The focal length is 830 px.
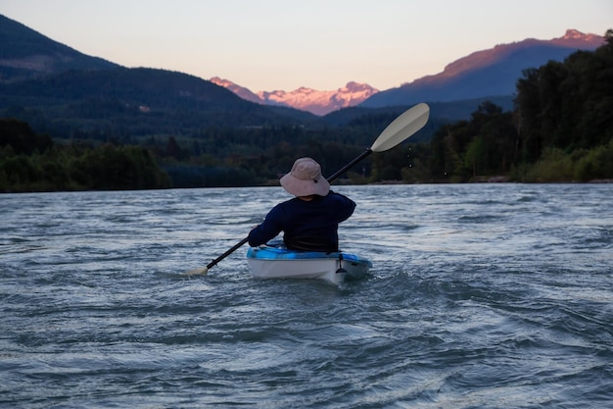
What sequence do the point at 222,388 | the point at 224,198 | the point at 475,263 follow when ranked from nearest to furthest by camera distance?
the point at 222,388 < the point at 475,263 < the point at 224,198

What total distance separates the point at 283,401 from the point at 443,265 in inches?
250

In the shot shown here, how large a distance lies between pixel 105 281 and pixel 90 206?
26015 millimetres

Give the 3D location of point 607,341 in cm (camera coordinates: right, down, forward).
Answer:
(193, 88, 535)

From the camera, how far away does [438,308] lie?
22.4 ft

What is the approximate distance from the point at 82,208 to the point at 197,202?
667 cm

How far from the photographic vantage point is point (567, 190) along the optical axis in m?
41.7

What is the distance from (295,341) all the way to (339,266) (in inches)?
105

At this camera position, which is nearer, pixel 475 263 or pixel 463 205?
pixel 475 263

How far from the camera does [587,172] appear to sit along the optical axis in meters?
64.1

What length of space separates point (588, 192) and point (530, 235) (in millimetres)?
24486

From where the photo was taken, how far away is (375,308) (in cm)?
691

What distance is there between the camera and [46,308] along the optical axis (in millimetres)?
7332

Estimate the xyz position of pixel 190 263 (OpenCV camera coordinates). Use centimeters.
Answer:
(-161, 81, 1156)

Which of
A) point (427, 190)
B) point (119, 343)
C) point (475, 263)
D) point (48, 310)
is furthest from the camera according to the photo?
point (427, 190)

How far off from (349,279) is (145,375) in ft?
13.2

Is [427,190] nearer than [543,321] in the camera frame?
No

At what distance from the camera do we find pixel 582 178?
210 feet

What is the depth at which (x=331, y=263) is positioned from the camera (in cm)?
825

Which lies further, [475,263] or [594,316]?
[475,263]

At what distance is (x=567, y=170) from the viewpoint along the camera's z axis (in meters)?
67.8

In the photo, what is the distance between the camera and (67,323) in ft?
21.4

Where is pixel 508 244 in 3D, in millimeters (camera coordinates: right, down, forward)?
(3128, 621, 12898)
